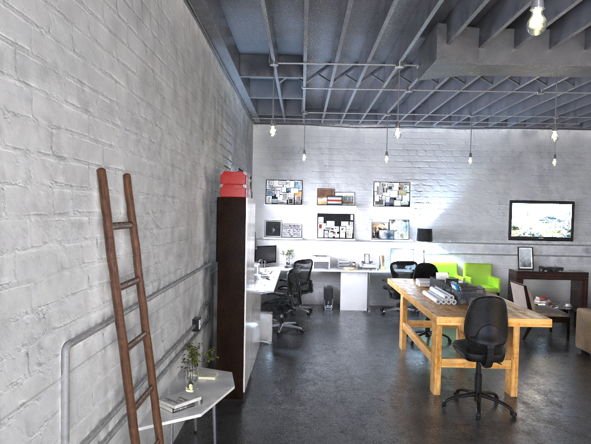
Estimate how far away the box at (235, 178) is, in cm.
522.2
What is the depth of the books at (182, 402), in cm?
362.7
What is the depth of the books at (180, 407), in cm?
363.9
